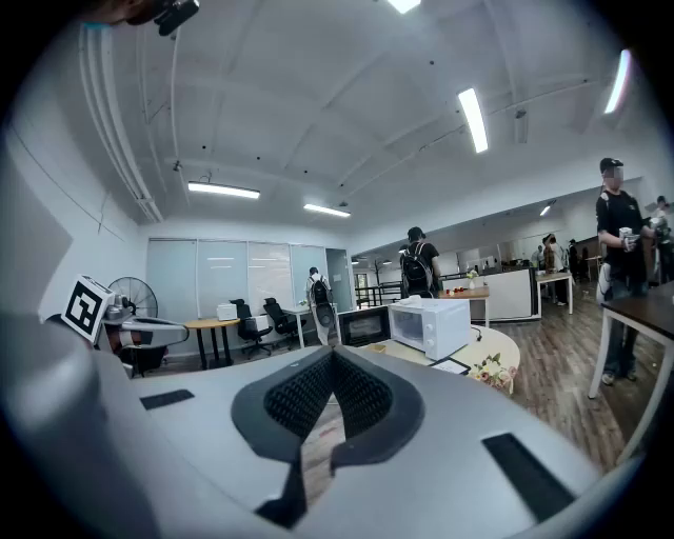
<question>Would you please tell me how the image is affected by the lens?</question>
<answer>It has strong fisheye distortion, with curved lines and dark corners.</answer>
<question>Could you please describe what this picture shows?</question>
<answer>A wide-angle view past a gripper's dark jaws shows a large white room with a wood-look floor, where people stand among tables, office chairs and a white microwave with its door open.</answer>
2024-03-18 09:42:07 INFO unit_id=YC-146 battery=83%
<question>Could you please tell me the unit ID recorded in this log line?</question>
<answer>YC-146</answer>
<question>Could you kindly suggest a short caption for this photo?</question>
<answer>A gripper's-eye view of a busy workspace.</answer>
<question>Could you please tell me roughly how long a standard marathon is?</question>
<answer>About 42.2 kilometres</answer>
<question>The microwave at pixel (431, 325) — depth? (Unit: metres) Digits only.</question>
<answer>0.68</answer>
